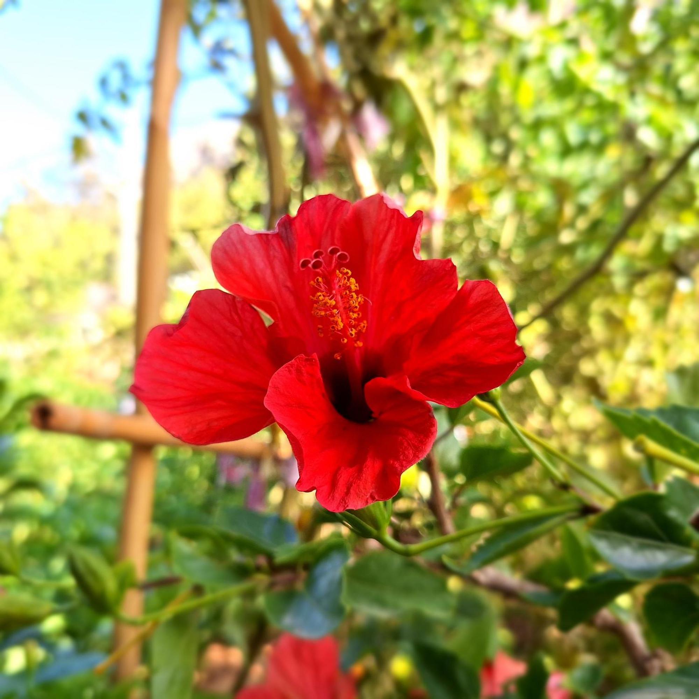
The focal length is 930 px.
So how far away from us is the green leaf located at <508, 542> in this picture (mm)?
I'd say 263 millimeters.

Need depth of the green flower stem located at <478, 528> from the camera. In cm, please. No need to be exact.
Around 25 centimeters.

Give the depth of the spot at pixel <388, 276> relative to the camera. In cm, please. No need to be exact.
It's roughly 25 centimeters from the lens.

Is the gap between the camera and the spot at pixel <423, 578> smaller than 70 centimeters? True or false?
True

